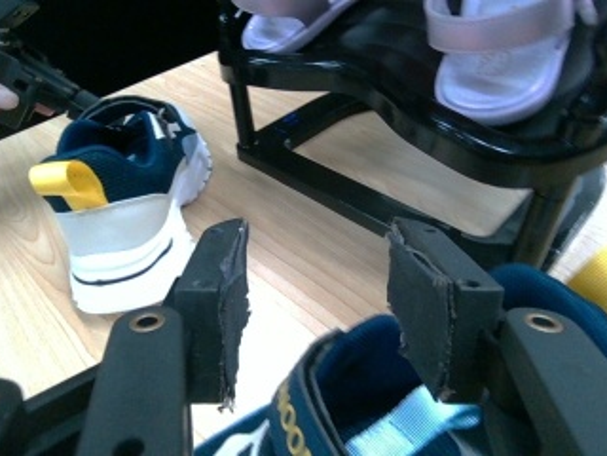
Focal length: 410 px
Q: Tell me the distance from the viewpoint to the spot at (73, 105). I need it in m.
A: 0.317 m.
Q: Please determine how far apart the spot at (575, 116) and the spot at (249, 118) are. I need it in m.
A: 0.250 m.
Q: Please estimate how far the spot at (480, 145) lies from the spot at (73, 105). I need it in m.
A: 0.298 m.
Q: Work out how far the spot at (249, 118) is from the camera's viewpoint. I need it in m.
A: 0.361 m.
Q: Work out how far the spot at (518, 147) is from the spot at (412, 407). I need it in m.
A: 0.122 m.
Q: i need the depth for the spot at (120, 263)
I need it in m.
A: 0.245 m.
Q: the spot at (412, 407) or the spot at (518, 147) nearer to camera
A: The spot at (412, 407).
Q: I'm checking: the spot at (575, 116) further than 0.37 m from the camera? Return a boolean.
A: False
